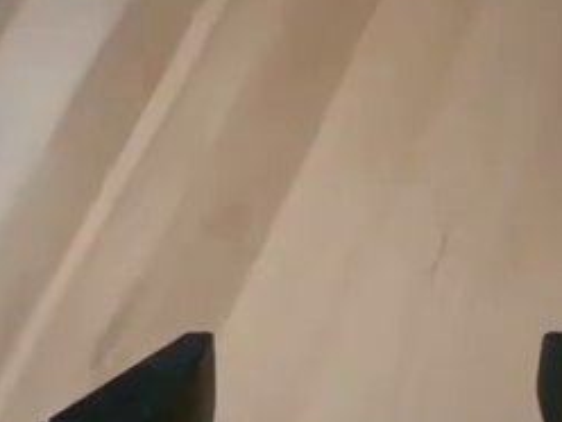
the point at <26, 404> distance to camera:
32.3 cm.
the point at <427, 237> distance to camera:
30.3 cm.
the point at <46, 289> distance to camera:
34.6 cm.
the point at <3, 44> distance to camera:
42.3 cm.
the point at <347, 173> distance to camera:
32.6 cm.
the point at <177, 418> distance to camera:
8.3 cm.
